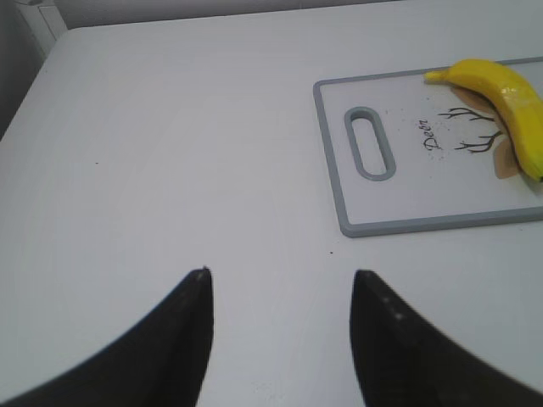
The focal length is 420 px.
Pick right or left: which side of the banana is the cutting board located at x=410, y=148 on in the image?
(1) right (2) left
(2) left
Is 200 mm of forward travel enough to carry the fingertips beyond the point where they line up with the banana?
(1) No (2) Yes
(1) No
